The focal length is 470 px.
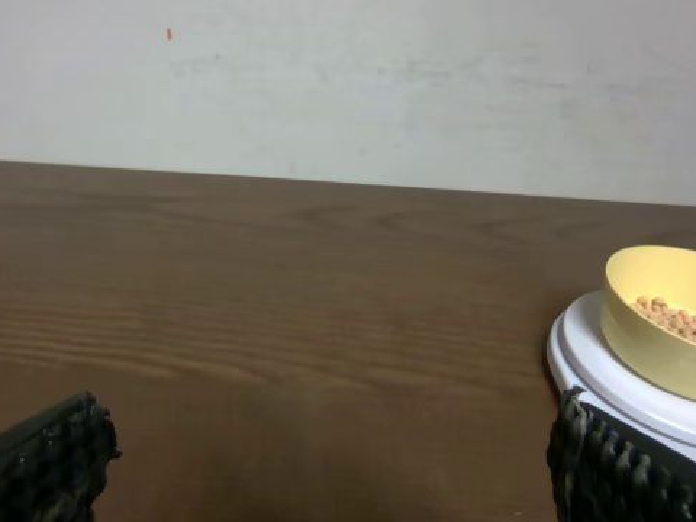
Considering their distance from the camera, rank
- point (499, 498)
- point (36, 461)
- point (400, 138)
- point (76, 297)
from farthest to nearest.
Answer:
point (400, 138)
point (76, 297)
point (499, 498)
point (36, 461)

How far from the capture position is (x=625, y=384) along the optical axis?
0.289 metres

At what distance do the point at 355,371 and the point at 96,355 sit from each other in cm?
18.1

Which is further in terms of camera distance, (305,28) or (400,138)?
(400,138)

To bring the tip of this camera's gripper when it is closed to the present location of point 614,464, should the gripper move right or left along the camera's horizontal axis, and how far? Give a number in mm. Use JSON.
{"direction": "right", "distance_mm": 48}

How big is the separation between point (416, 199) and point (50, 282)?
401 millimetres

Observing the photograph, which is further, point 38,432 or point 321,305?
point 321,305

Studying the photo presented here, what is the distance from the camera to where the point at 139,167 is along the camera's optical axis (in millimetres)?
603

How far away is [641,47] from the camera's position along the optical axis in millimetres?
529

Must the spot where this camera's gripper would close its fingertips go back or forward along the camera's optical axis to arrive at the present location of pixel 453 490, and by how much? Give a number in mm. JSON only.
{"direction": "forward", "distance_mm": 165}

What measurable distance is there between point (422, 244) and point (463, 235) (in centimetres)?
5.3

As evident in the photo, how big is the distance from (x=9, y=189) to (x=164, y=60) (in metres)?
0.233

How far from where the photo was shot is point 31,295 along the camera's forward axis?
373mm

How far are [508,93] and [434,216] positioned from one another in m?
0.171

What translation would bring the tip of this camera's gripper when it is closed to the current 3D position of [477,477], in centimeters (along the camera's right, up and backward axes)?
(7.7, -8.9, -17.2)

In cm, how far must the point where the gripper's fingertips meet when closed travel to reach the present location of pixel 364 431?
20.6

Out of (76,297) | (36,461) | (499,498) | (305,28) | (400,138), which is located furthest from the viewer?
(400,138)

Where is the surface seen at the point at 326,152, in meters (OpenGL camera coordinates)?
(-0.027, 0.136, -0.593)

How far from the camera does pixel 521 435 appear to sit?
295mm

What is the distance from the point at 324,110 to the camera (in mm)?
566

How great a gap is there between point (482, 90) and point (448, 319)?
1.007 ft

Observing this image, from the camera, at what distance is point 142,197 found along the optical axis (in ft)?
1.760

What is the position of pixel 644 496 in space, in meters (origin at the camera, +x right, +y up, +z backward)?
(0.046, -0.036, -0.073)

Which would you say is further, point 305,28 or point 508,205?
point 508,205

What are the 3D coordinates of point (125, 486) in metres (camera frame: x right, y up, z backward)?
(-0.118, -0.120, -0.245)

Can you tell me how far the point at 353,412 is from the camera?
30.0cm

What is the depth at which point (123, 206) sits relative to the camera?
51.6 cm
